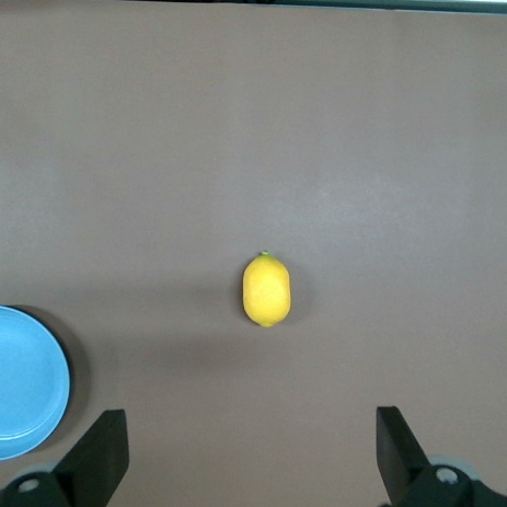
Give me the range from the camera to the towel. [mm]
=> No towel in this image.
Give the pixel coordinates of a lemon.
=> <266, 289>
